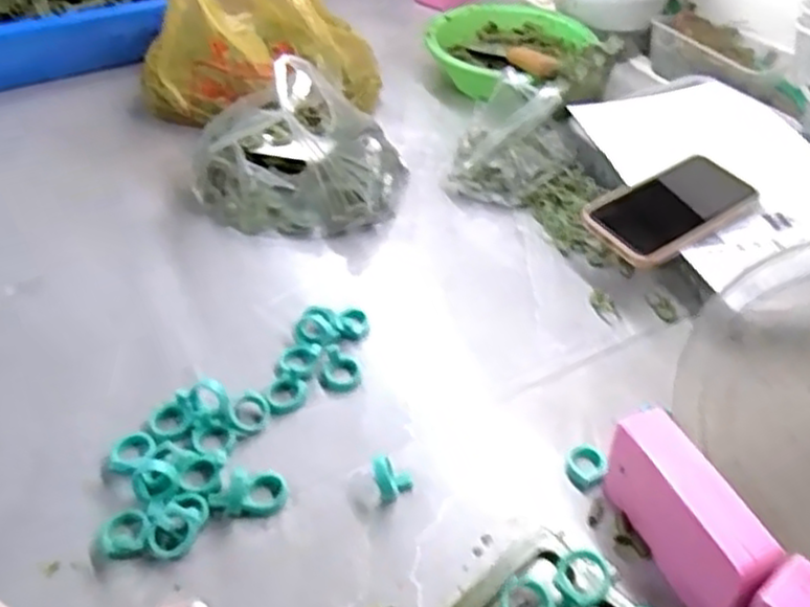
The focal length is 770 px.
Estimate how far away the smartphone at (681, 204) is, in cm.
65.5
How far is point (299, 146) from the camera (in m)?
0.635
